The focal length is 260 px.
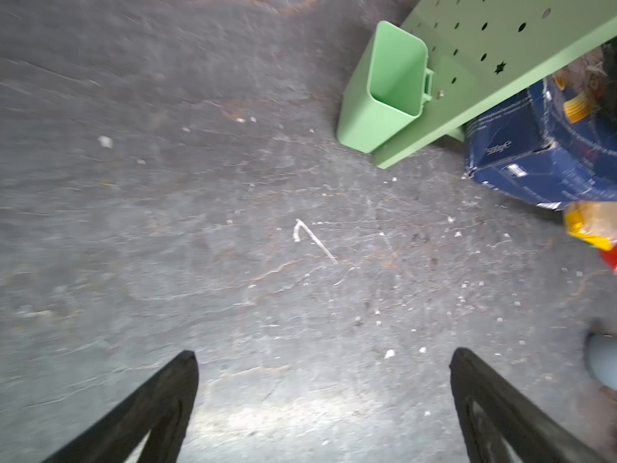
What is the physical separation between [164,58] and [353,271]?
310 mm

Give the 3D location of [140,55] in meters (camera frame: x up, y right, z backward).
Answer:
(0.174, -0.176, -0.278)

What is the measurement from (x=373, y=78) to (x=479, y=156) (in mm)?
173

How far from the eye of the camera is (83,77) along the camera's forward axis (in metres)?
0.261

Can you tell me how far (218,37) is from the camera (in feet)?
1.001

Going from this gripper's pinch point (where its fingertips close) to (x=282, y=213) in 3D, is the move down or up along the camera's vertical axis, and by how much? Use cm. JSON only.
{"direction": "up", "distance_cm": 6.7}

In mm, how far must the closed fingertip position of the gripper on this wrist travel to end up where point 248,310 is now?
200

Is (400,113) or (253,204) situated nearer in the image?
(400,113)

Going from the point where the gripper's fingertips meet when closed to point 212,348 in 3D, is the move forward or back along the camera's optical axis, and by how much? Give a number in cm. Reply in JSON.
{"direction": "forward", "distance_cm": 17.2}

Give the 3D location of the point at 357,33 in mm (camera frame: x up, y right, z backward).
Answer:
(275, 73, -369)

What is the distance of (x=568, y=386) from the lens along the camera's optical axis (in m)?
0.421

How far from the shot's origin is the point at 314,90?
337 mm

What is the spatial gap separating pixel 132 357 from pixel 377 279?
0.870 feet

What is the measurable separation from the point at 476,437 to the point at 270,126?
30.9 centimetres

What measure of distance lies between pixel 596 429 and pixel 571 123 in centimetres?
54.3

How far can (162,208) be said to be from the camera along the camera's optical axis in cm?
26.8

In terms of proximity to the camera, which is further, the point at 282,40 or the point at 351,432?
the point at 282,40

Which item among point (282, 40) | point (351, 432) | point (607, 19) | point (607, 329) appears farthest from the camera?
point (607, 329)

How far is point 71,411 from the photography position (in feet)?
0.765

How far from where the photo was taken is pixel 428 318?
0.349 m

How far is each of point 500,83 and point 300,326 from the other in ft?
0.913

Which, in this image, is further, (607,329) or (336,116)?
(607,329)

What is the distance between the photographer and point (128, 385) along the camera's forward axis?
0.246 metres

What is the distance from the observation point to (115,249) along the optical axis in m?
0.254

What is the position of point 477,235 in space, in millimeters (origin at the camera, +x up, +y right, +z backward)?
(-5, 271, -397)

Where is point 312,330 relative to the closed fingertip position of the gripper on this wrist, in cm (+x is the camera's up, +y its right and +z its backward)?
(-5.8, 0.0, -20.4)

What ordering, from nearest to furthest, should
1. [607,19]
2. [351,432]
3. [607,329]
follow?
[607,19] → [351,432] → [607,329]
